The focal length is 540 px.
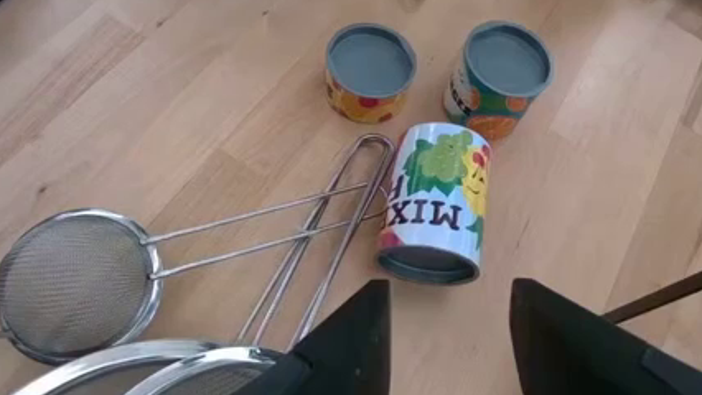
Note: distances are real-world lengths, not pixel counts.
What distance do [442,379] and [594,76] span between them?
11.39 inches

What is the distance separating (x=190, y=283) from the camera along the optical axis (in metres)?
0.330

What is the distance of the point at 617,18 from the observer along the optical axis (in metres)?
0.473

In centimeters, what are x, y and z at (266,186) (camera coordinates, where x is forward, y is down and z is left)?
(36.3, -0.7, 5.5)

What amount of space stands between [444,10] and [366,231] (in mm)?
214

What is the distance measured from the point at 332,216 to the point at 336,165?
3.9 centimetres

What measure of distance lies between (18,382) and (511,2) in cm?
45.0

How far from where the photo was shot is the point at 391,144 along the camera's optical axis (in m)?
0.382

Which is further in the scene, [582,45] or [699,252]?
[582,45]

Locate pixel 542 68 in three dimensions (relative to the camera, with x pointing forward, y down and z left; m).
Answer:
(0.364, -0.090, -0.134)

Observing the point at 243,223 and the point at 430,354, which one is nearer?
the point at 430,354

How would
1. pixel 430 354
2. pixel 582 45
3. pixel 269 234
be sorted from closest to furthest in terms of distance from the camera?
pixel 430 354 → pixel 269 234 → pixel 582 45

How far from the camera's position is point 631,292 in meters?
0.359

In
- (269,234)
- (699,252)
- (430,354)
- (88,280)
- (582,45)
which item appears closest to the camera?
(88,280)

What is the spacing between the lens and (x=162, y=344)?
0.951 feet

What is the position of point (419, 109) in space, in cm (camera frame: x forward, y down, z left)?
(40.4, -6.7, -5.3)

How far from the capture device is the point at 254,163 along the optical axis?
0.369m

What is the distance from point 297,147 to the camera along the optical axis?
0.378 m

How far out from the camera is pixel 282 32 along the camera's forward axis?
41.8 cm

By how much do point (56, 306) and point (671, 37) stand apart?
0.528 meters

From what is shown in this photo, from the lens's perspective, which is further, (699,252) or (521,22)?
(521,22)

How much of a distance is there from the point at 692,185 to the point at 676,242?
59mm

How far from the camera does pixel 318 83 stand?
1.322ft
